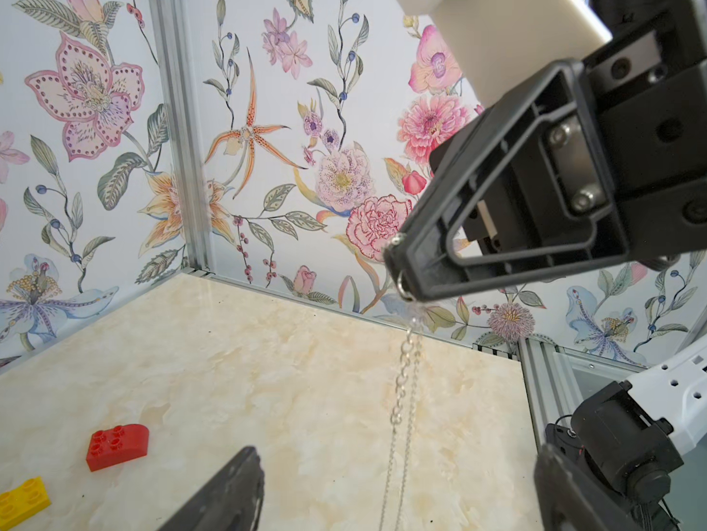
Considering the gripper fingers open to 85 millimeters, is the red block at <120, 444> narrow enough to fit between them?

yes

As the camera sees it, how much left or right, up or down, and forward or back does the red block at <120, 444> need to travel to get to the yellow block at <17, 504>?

51 millimeters to the left, 28 millimeters down, 50 millimeters back

